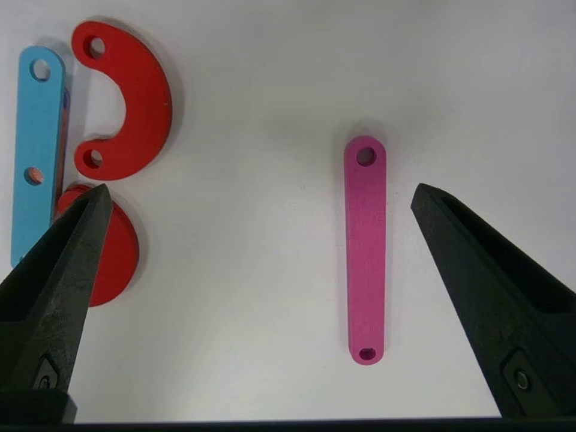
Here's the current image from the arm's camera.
Edge to edge, the pink strip at (365, 249) spans 2.0 centimetres.
